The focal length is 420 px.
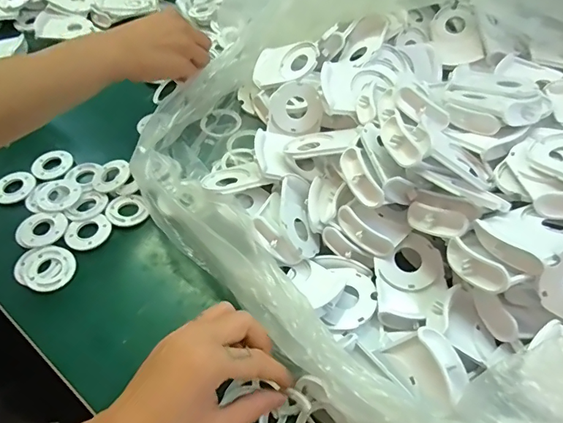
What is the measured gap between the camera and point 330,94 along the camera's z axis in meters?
0.420

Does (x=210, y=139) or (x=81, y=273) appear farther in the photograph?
(x=210, y=139)

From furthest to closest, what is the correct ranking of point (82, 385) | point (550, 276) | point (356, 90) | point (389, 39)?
point (389, 39) → point (356, 90) → point (82, 385) → point (550, 276)

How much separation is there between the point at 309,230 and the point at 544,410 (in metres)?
0.223

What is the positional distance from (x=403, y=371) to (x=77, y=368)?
26.4 centimetres

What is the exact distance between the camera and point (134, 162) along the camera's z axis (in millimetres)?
427

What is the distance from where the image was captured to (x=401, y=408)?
0.250 m

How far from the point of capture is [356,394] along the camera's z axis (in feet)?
0.842

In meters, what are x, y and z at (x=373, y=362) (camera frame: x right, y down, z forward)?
(0.067, 0.109, 0.303)

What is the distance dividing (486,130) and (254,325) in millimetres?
262

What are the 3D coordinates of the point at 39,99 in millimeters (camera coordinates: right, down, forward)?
(-204, -95, 355)

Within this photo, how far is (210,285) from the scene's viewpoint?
396mm

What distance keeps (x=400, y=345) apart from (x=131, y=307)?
9.26 inches

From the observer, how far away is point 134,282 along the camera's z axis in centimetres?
39.6

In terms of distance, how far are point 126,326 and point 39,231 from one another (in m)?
0.146

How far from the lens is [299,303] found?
1.018 ft

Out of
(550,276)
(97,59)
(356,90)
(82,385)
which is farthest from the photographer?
(356,90)

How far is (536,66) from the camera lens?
475 mm

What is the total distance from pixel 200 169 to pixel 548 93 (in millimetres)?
376

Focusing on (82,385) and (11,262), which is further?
(11,262)

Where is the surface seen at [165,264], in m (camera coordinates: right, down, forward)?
(-0.113, 0.052, 0.409)

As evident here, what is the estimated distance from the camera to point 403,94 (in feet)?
1.263
